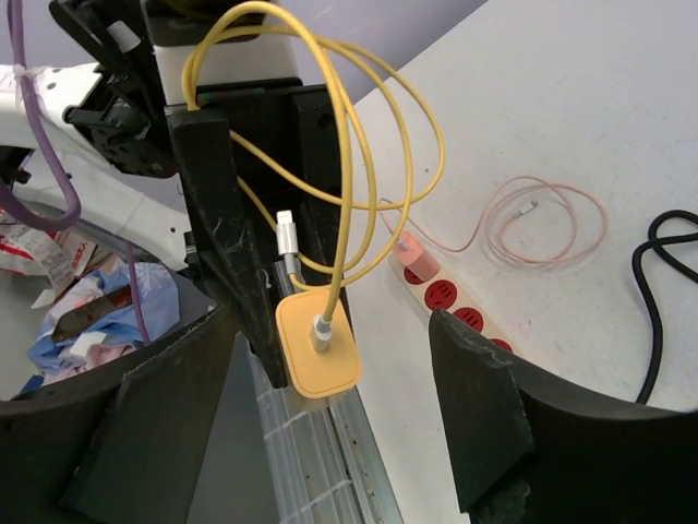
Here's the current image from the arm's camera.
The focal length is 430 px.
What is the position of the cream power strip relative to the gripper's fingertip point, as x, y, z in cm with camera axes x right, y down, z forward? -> (10.7, 0.9, 31.4)
